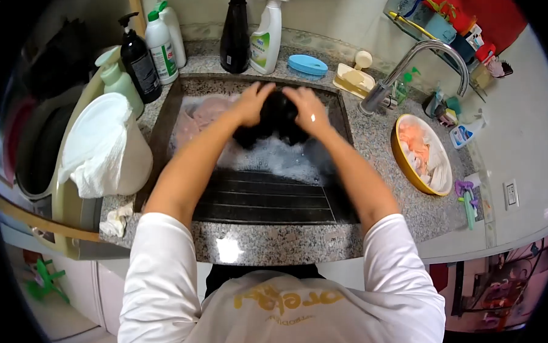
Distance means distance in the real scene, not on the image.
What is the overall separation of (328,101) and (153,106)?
538 mm

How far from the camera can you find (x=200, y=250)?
303mm

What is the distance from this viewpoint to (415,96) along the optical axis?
591 millimetres

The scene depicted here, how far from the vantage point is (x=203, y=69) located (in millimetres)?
458

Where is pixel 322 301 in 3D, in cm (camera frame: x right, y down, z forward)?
(6.9, 18.9, 22.0)

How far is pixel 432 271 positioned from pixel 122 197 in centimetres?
215.5

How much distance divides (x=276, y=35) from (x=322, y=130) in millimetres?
260

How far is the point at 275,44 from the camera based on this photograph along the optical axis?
392 mm

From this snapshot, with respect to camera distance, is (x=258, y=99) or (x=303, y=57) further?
(x=303, y=57)

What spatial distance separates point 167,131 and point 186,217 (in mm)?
352

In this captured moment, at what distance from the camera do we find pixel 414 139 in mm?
483

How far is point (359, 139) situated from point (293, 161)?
0.188 metres

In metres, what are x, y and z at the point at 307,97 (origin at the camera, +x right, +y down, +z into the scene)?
(0.076, -0.171, 0.406)

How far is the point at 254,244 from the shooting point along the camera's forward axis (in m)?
0.325

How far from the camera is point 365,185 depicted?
0.963 feet

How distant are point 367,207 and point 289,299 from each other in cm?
19.6

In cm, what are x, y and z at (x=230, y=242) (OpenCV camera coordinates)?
(-8.0, 13.0, 31.9)

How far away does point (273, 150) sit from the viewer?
1.712 feet

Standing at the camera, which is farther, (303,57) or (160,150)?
(303,57)

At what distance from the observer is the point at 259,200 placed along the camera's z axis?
0.422 meters
